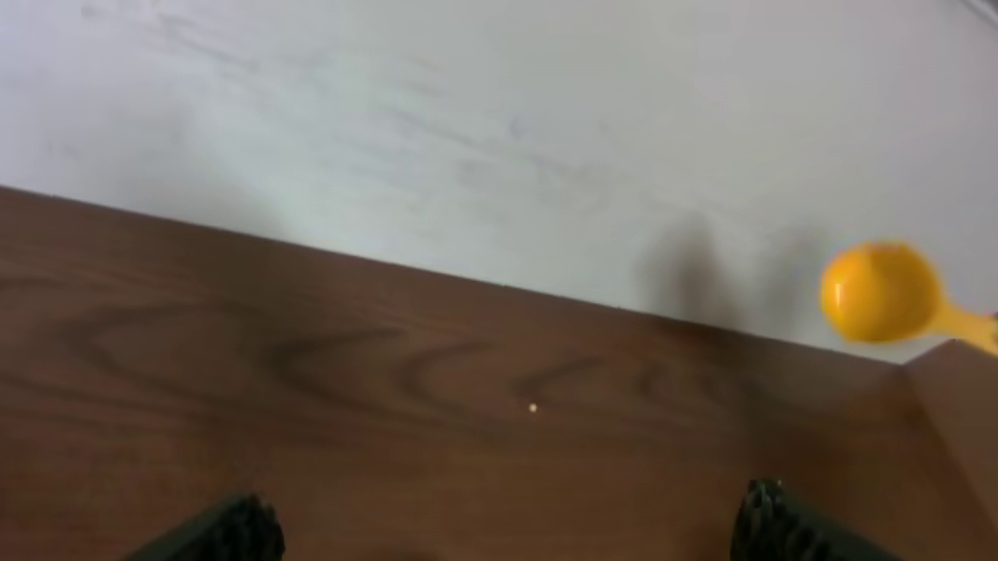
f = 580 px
(1) fingertips to the yellow scoop, forward component along the approach axis only?
[a] 25.1 centimeters
[b] 14.6 centimeters
Solution: [a]
(2) Which direction and how far sideways to align the fingertips with the yellow scoop?
[a] right by 23.5 centimeters
[b] left by 23.5 centimeters
Solution: [a]
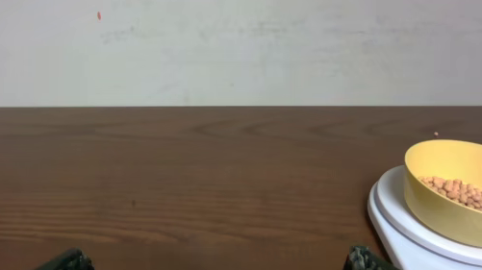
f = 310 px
(3) fingertips to the pale yellow bowl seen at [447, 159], forward component along the approach axis only?
[a] 84.3 centimeters
[b] 11.6 centimeters
[c] 43.5 centimeters
[d] 22.4 centimeters
Solution: [d]
(4) Which direction and how far sideways to align the fingertips with the pale yellow bowl?
[a] left by 24.0 centimeters
[b] right by 24.0 centimeters
Solution: [b]
